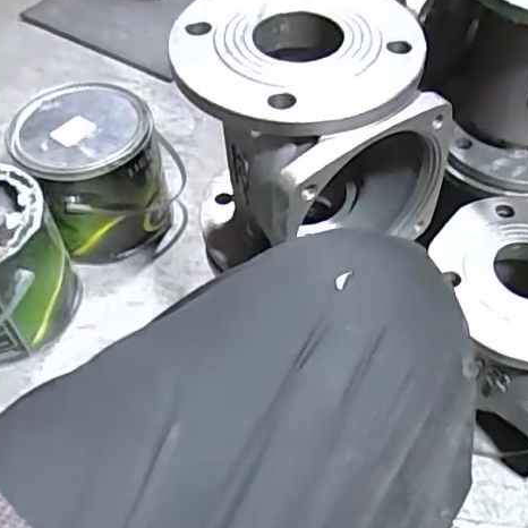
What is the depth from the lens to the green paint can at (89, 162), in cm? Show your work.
Opposite edges: (52, 87), (147, 244)
Physical size parallel to the image plane ≈ 21.8 cm
Size in pixels = √((147 − 52)² + (244 − 87)²) = 184 px
Focal length ≈ 660 px
Depth = focal length × physical size ÷ size in pixels = 660 × 21.8 ÷ 184 = 78.2 cm
